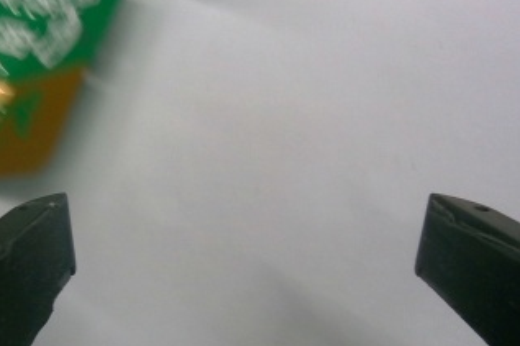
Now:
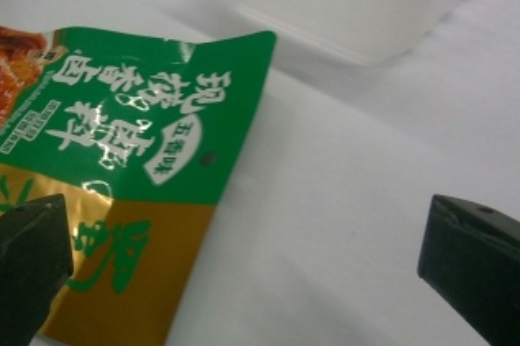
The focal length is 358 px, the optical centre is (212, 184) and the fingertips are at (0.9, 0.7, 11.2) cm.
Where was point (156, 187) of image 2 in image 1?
[48, 71]
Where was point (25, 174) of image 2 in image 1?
out of view
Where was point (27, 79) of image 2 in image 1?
out of view
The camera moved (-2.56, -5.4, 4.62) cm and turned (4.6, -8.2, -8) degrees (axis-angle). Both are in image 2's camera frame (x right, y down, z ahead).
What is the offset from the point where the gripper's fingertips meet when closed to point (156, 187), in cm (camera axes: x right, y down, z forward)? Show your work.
In image 1: (48, 71)
Lens distortion: small
Corrected for the turn = (48, 71) rotated by (-4.6, 8.2, 8) degrees = (123, 90)
Parallax in y = 90 - 187 = -97 px
Pixels from centre = 90 - 184 = -94 px
Depth = (focal length × move down - pixels from centre × move ahead) / parallax = (358 × (-5.4) - (-94) × 4.62) / (-97) = (-1933.2 - (-434.28)) / (-97) = -1498.92 / (-97) = 15.5 cm
Right of the camera = (x - centre x) × depth / focal length = (156 - 212) × 15.5 / 358 = -2.4 cm
Down from the camera = (y - centre y) × depth / focal length = (187 - 184) × 15.5 / 358 = 0.1 cm
Offset = (right, down, depth) - fingertips = (-2.4, 0.1, 15.5) - (0.9, 0.7, 11.2) = (-3.3, -0.6, 4.3) cm
Between the fingers? no
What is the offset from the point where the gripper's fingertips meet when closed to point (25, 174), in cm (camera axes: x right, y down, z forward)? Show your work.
In image 1: out of view, so can't triangulate
Depth by eye ≈ 16.2 cm
Right of the camera = (x - centre x) × depth / focal length = (25 - 212) × 16.2 / 358 = -8.5 cm
Down from the camera = (y - centre y) × depth / focal length = (174 - 184) × 16.2 / 358 = -0.5 cm
Offset = (right, down, depth) - fingertips = (-8.5, -0.5, 16.2) - (0.9, 0.7, 11.2) = (-9.4, -1.2, 5.0) cm
Between the fingers? no
